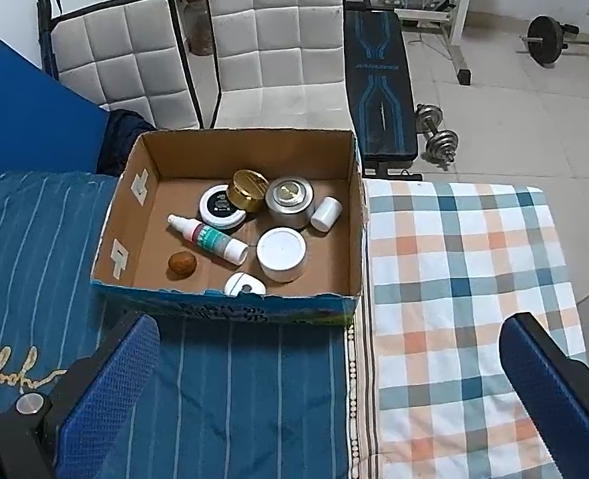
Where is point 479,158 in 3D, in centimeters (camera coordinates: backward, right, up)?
(-162.4, 78.7, 33.7)

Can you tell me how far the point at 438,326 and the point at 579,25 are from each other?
2689 millimetres

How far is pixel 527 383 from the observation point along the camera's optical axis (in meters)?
0.092

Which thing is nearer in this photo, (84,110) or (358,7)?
(84,110)

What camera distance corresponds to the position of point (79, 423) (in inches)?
2.95

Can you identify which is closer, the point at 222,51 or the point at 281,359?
the point at 281,359

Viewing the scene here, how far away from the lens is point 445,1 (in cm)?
197.8

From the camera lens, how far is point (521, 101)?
1.823 meters

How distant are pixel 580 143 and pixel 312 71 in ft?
4.726

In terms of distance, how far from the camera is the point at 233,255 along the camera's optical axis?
0.594 m

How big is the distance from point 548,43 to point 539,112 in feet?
1.733

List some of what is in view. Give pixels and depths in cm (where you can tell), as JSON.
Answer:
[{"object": "plaid blanket", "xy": [465, 298]}, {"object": "dumbbell", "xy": [436, 143], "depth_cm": 157.3}]

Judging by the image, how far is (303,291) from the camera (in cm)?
57.4

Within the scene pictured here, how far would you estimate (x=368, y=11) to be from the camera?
1.905 meters

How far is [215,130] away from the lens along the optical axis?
61.2cm

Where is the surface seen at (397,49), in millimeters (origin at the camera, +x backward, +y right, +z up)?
(-1746, 474, 881)

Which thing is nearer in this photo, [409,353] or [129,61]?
[409,353]

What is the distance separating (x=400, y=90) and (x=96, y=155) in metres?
1.210
